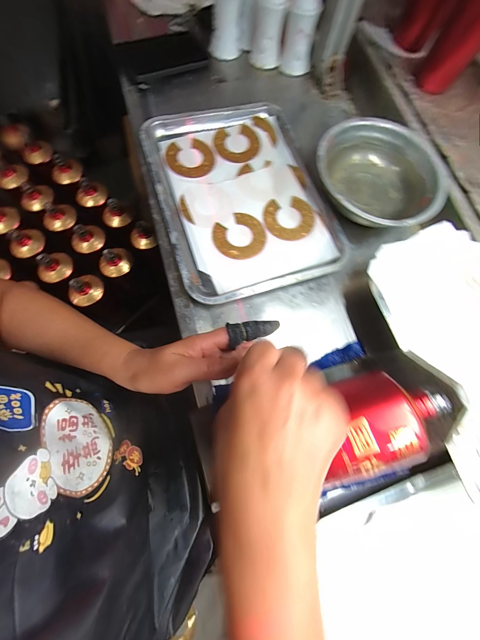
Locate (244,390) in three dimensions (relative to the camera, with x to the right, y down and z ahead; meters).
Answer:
(0.003, 0.044, 0.146)

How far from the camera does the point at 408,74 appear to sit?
0.49m

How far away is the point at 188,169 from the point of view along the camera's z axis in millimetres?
399

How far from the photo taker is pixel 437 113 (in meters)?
0.46

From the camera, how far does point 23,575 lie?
14.2 centimetres

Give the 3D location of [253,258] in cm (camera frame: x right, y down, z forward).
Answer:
(2.1, -9.4, 36.4)

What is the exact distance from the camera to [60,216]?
1.901 feet

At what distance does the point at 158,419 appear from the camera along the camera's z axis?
0.31 m

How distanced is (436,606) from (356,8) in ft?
3.14

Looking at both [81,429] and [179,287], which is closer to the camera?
[81,429]

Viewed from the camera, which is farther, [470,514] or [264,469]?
[470,514]

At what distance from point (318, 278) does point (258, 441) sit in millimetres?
281

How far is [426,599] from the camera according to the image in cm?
36.1

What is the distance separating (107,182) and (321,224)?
1.40m

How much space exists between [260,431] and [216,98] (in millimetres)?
666

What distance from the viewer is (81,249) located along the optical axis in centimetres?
57.2

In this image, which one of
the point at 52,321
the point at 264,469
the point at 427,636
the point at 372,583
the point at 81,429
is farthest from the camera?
the point at 372,583

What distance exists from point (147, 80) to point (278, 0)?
0.889ft

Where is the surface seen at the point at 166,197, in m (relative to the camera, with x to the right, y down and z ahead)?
(-0.112, -0.185, 0.358)

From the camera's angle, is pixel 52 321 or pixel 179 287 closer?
pixel 52 321

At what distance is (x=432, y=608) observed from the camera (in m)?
0.35

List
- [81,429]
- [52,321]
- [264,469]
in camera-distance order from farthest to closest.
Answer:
[52,321] > [81,429] > [264,469]

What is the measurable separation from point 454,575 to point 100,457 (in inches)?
21.77
